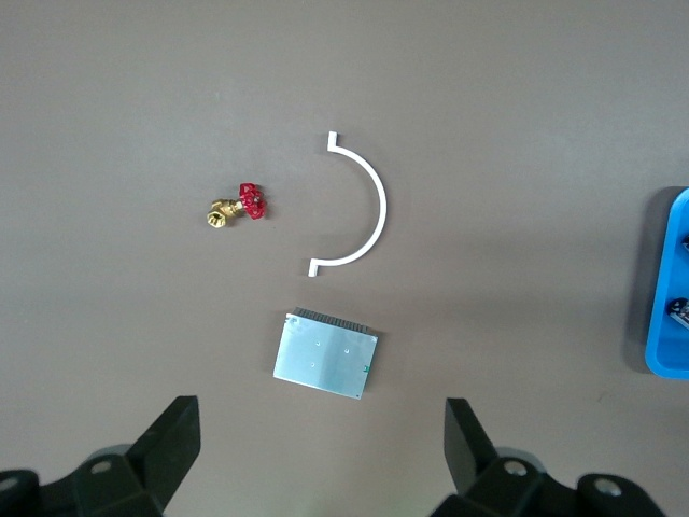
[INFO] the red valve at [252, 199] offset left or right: 11.7 cm to the left
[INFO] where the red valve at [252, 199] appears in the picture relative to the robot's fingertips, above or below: Above
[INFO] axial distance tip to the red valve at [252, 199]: 39.8 cm
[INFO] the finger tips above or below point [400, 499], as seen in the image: Above
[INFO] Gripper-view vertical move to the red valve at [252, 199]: Up
